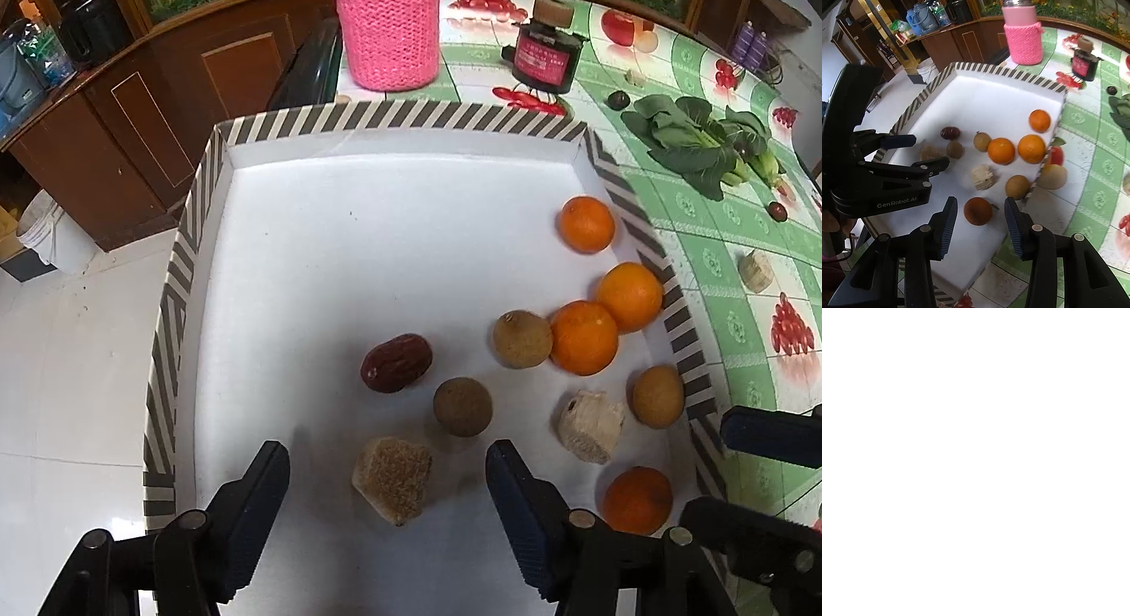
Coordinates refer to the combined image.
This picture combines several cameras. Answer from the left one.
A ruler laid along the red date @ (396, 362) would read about 2.9 cm.
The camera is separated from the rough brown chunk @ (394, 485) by 11.7 cm.
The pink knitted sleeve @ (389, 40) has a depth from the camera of 19.2 cm.
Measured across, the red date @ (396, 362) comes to 1.8 cm.
